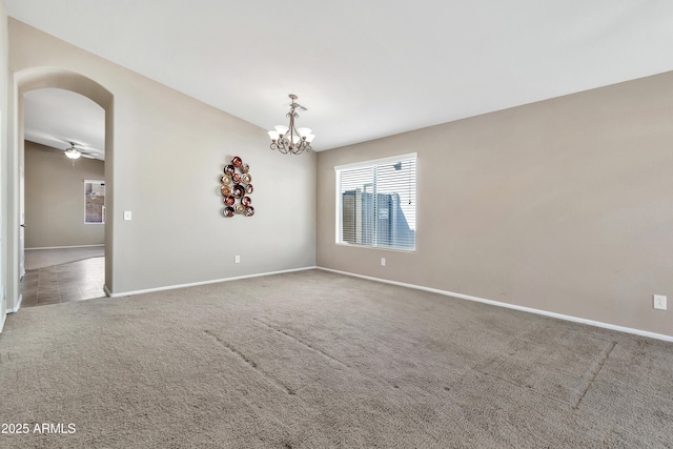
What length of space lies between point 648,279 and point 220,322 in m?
4.19

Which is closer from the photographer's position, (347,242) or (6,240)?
(6,240)

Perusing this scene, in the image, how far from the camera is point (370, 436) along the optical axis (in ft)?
5.00

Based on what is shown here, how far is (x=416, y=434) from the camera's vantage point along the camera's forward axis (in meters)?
1.54

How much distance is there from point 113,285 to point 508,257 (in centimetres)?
505

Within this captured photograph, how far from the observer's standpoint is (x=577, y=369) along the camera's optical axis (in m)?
2.23

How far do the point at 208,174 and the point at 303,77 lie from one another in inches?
88.2

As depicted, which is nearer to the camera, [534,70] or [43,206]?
[534,70]

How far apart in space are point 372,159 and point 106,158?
13.0 ft

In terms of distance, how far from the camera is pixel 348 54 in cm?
311

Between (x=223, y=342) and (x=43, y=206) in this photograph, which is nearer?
(x=223, y=342)

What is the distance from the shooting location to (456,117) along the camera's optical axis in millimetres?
4105

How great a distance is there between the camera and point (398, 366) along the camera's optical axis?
2.25 m

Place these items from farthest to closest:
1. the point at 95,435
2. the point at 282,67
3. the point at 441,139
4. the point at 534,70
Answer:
the point at 441,139 > the point at 282,67 > the point at 534,70 > the point at 95,435

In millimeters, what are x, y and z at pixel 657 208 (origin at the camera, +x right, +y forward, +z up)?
(2990, 2846, 147)

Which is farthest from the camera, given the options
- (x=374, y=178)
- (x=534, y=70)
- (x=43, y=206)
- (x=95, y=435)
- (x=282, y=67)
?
(x=43, y=206)

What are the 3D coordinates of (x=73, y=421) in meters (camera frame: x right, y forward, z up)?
(-1.40, 1.62, -1.05)

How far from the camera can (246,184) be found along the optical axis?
525 centimetres

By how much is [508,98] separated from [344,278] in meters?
3.58

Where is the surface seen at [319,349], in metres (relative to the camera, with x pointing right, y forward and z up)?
(-0.14, 2.53, -1.04)

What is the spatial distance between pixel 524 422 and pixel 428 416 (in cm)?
50

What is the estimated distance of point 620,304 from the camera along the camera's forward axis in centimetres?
303

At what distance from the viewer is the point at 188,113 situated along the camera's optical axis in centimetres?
462
